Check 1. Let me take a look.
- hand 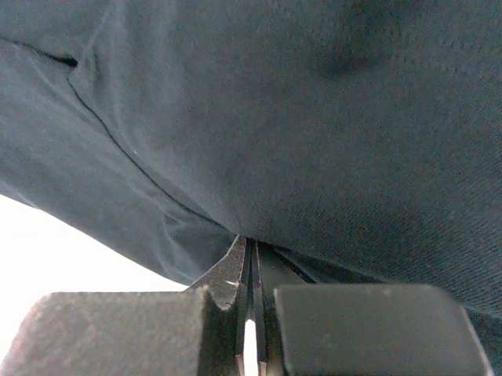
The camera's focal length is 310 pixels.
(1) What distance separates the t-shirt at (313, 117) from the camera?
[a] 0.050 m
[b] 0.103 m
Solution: b
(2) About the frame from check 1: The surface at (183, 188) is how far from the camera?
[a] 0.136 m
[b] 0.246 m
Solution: a
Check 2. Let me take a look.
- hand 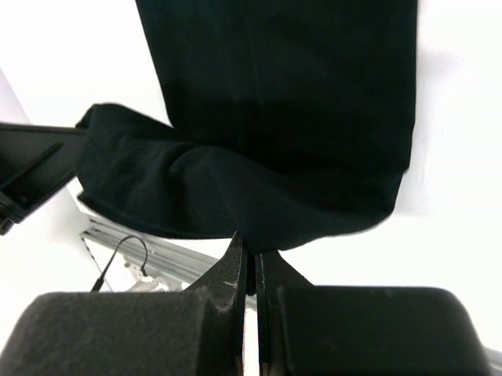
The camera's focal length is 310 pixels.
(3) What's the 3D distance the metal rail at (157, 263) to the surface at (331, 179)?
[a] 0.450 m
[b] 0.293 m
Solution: a
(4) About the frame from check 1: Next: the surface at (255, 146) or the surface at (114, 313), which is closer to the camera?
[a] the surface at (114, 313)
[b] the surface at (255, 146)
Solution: a
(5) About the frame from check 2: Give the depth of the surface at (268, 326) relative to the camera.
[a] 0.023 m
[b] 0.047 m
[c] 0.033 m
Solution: b
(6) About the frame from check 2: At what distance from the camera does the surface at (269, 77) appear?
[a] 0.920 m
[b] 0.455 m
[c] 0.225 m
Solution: c
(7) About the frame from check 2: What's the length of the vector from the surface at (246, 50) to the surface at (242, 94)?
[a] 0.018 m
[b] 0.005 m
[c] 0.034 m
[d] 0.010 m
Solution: c
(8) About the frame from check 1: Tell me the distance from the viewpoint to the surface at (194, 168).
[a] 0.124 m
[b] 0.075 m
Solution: a
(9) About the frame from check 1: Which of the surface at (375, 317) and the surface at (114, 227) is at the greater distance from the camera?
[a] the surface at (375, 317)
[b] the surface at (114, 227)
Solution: b
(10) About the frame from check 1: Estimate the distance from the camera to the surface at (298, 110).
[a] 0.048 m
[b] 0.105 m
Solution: b
